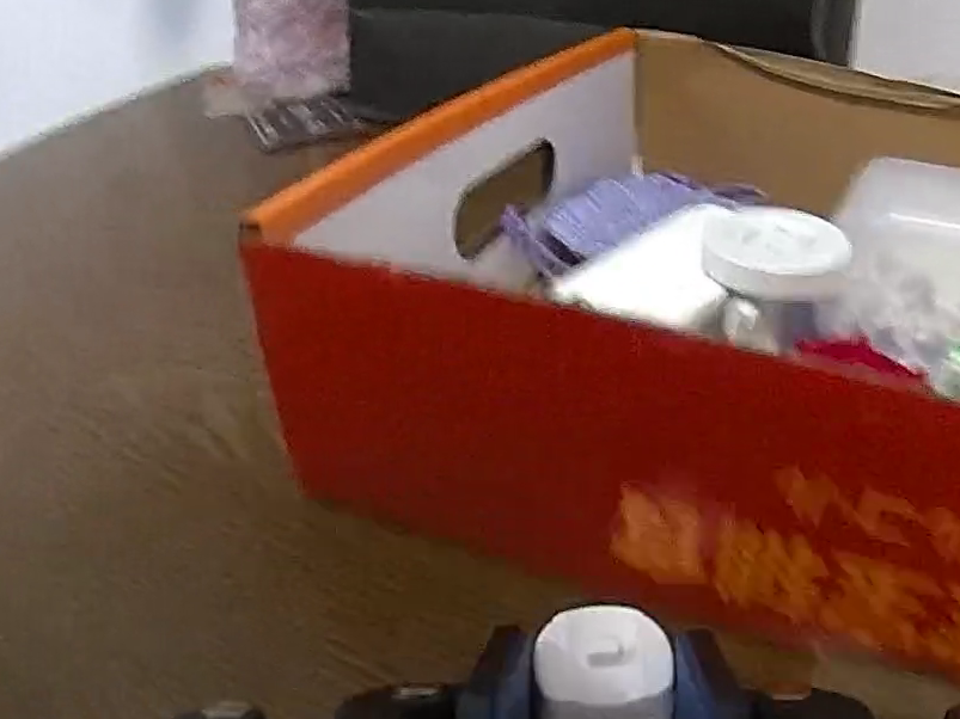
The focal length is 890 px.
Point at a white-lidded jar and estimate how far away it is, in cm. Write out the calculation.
Position in the image: (777, 264)
Endpoints: (702, 261), (835, 294)
Size in pixels = sqrt((835 - 702)^2 + (294 - 261)^2) = 137 px
Physical size: about 3.6 cm
Depth = focal length * physical size / size in pixels = 890 * 3.6 / 137 = 23.4 cm
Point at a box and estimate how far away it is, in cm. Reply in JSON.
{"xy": [704, 479], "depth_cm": 15.5}
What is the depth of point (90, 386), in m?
0.25
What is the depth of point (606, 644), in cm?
12.8
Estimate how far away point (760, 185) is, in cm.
34.3
